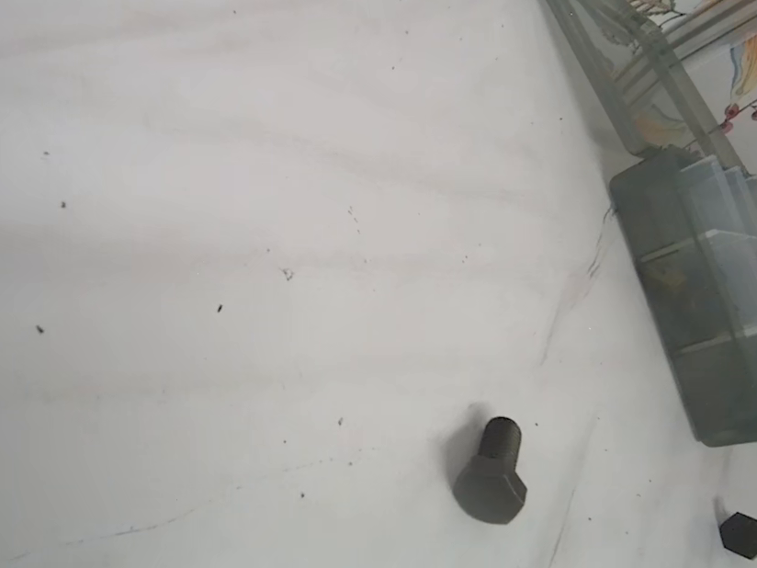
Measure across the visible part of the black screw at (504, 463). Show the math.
True span ≈ 3.9 cm
Opposite edges: (476, 517), (521, 433)
Apparent span = √((521 - 476)² + (517 - 433)²) = 95 px
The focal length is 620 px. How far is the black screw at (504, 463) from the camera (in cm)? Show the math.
Distance = focal length × true span / apparent span = 620 × 3.9 / 95 = 25.5 cm
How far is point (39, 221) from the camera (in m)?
0.170
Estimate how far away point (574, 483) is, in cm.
30.6
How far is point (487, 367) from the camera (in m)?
0.288
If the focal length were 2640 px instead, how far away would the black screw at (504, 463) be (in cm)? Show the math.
Distance = focal length × true span / apparent span = 2640 × 3.9 / 95 = 108.4 cm
